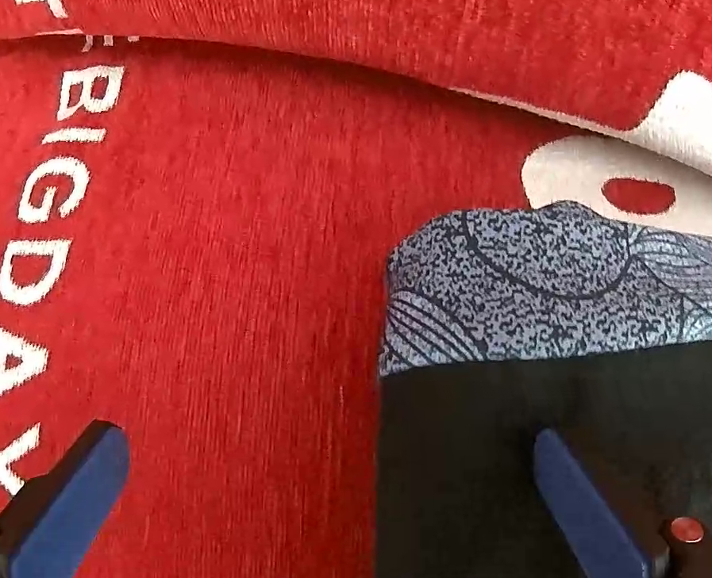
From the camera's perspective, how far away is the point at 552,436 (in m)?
0.096

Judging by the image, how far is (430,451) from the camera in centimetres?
10.6

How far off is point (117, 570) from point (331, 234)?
0.467 ft

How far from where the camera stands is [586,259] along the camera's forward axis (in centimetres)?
10.8

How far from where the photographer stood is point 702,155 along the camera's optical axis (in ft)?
0.519

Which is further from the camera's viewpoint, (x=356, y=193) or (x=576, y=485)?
(x=356, y=193)

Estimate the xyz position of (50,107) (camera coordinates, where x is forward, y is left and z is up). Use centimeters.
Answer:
(17.9, 13.7, 8.2)

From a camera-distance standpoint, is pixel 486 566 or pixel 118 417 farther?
pixel 118 417

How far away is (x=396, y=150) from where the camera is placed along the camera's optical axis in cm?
18.3

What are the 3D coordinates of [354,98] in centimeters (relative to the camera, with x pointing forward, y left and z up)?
(18.7, 0.0, 7.6)

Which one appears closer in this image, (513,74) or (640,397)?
(640,397)

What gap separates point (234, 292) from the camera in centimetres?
16.4

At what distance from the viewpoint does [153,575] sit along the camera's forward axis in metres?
0.135

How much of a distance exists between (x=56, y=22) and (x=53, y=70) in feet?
0.123

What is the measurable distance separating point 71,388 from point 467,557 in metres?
0.139

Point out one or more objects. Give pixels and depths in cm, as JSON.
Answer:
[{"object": "red sofa cover", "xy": [247, 258], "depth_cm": 16.8}, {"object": "blue patterned garment", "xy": [604, 290], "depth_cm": 10.6}]

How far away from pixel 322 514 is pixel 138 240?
0.115 meters

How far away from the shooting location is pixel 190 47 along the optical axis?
18.8 centimetres
